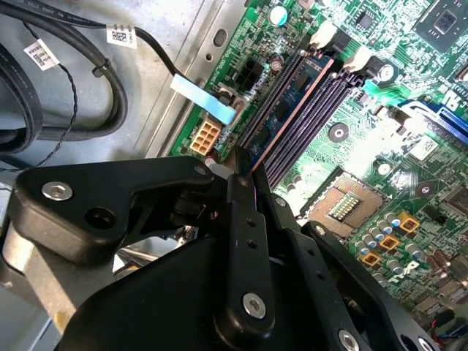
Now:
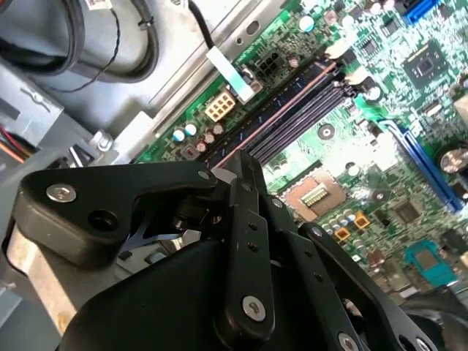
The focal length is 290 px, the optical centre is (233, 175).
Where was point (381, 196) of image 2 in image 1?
[427, 189]
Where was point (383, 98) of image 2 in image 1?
[399, 75]
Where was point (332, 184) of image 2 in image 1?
[362, 190]
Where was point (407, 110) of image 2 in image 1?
[435, 81]
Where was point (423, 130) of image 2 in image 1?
[462, 100]
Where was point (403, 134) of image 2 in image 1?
[437, 113]
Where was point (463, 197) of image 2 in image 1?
out of view
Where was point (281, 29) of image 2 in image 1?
[252, 30]
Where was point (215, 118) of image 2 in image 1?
[203, 152]
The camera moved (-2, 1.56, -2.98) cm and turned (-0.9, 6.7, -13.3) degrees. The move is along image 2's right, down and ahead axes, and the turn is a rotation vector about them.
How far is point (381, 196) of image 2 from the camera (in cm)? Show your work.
Match in image 1: (427, 189)
Lens distortion: small
With the camera's turn undone = (427, 189) rotated by (0.9, -6.7, 13.3) degrees = (374, 221)
Parallax in y = 221 − 196 = 25 px
Pixels from centre = 221 − 175 = 46 px
Depth = (focal length × move down − pixels from centre × move ahead) / parallax = (290 × 1.56 − 46 × (-2.98)) / 25 = (452.4 − (-137.08)) / 25 = 589.48 / 25 = 23.6 cm
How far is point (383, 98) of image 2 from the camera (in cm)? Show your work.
Match in image 1: (399, 75)
Lens distortion: small
With the camera's turn undone = (399, 75) rotated by (0.9, -6.7, 13.3) degrees = (375, 111)
Parallax in y = 111 − 98 = 13 px
Pixels from centre = 111 − 175 = -64 px
Depth = (focal length × move down − pixels from centre × move ahead) / parallax = (290 × 1.56 − (-64) × (-2.98)) / 13 = (452.4 − 190.72) / 13 = 261.68 / 13 = 20.1 cm
